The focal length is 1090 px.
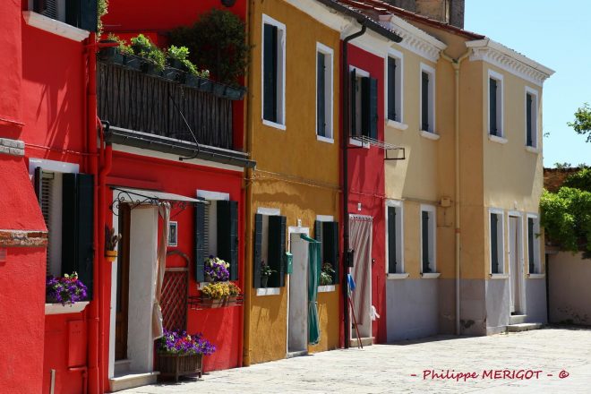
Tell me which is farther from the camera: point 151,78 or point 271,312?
point 271,312

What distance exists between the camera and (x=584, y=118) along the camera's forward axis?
34.9m

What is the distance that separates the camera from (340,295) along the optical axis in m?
20.5

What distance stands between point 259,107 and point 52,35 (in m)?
5.43

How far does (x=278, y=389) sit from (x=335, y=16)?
8.27 metres

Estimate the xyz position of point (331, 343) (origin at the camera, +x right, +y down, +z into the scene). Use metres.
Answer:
(0.67, 2.72, 20.20)

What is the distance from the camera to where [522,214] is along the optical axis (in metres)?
28.3

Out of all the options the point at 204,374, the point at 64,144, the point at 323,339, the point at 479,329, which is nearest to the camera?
the point at 64,144

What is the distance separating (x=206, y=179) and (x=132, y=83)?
2282 mm

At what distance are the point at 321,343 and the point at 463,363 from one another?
2.65m

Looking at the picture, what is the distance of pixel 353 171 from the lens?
21.3 m

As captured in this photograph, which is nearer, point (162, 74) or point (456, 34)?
point (162, 74)

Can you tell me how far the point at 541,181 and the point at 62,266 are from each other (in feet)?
63.8

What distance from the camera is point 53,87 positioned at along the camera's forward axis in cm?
1253

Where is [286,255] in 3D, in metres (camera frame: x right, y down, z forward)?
(-0.14, 0.98, 18.22)

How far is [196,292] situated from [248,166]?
7.73 feet

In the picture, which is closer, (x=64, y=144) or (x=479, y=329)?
(x=64, y=144)

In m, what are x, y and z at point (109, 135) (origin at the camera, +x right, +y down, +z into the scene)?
(-2.28, -0.75, 13.33)

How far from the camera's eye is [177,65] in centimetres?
1532

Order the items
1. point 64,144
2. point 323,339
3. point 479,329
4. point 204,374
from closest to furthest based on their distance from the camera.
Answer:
point 64,144 < point 204,374 < point 323,339 < point 479,329

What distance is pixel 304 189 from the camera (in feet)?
63.0

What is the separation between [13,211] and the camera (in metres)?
11.1

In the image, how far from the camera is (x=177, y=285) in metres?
15.3
